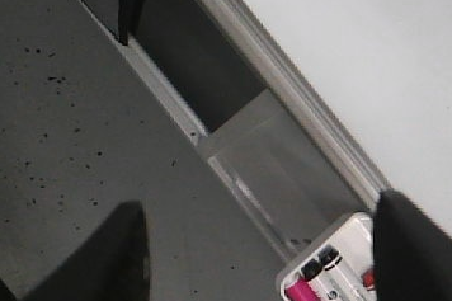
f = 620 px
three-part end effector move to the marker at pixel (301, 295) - 1.1 in to the right, 8.9 in down and 10.0 in forward.
